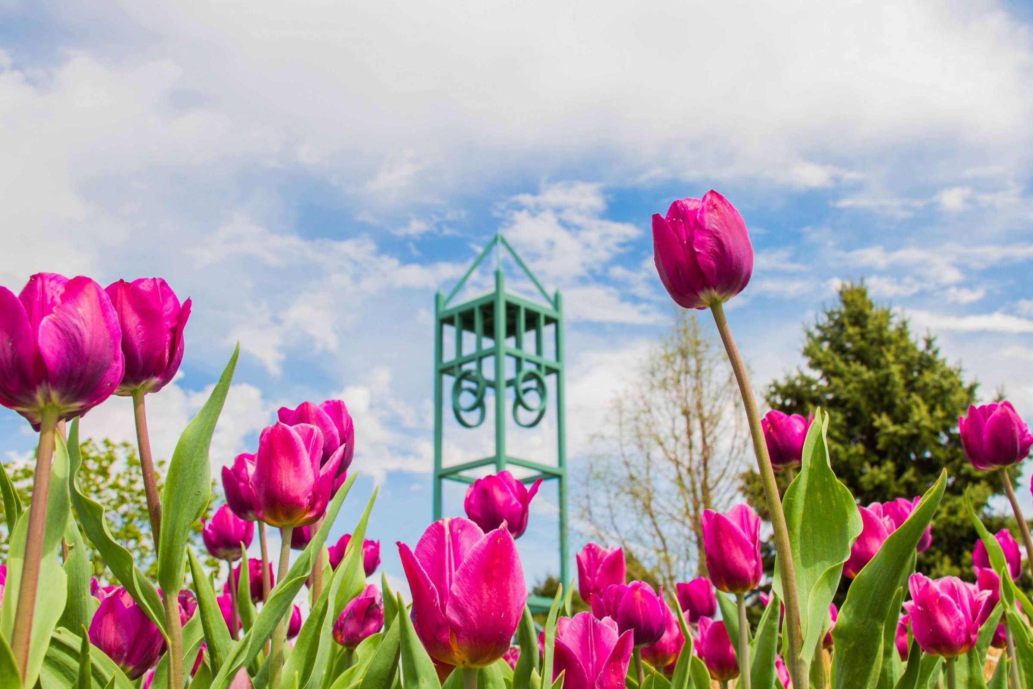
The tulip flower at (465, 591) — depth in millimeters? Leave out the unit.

575

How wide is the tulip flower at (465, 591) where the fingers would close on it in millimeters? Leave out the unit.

50

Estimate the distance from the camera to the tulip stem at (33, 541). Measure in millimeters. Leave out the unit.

550

